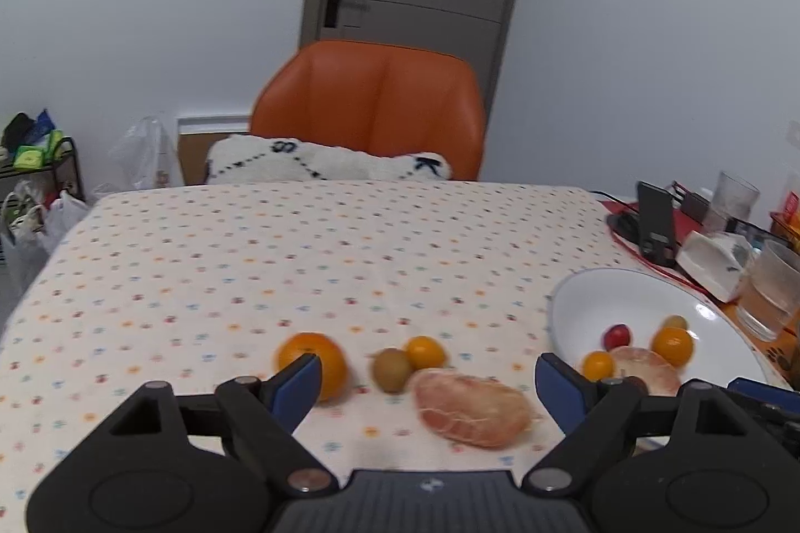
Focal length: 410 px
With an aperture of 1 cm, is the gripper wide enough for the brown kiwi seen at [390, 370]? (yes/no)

no

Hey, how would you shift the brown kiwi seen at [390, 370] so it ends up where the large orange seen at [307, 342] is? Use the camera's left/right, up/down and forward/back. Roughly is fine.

left by 5 cm, then up by 2 cm, then back by 2 cm

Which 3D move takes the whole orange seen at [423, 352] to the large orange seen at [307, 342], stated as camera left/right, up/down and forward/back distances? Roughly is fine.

left by 7 cm, then up by 1 cm, then back by 3 cm

